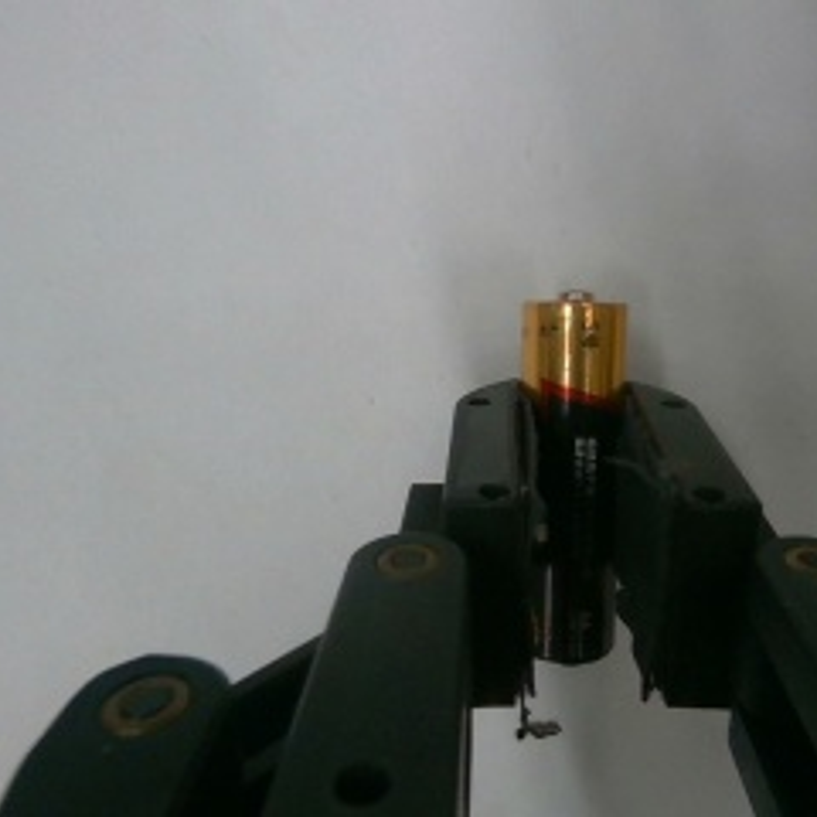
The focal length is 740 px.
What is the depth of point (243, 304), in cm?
12.3
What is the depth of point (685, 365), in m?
0.125
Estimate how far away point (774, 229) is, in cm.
12.2
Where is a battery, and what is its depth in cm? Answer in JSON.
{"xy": [573, 328], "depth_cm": 8.8}
